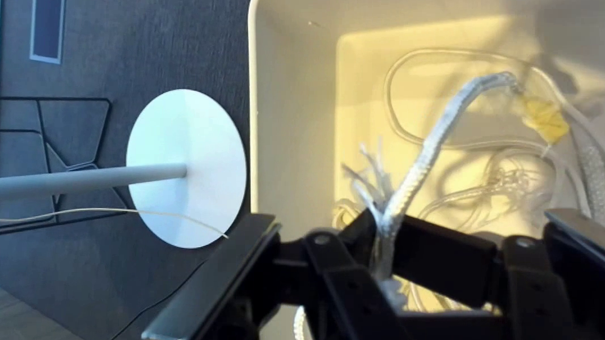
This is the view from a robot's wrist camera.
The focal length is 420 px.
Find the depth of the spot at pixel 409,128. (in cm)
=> 42.7 cm
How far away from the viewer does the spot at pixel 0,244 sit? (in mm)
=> 2144 mm
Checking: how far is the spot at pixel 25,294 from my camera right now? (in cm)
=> 205.1 cm
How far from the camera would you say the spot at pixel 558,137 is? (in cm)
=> 36.9 cm
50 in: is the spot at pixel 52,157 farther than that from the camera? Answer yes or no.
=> Yes
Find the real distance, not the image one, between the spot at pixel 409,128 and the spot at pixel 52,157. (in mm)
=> 1874 mm
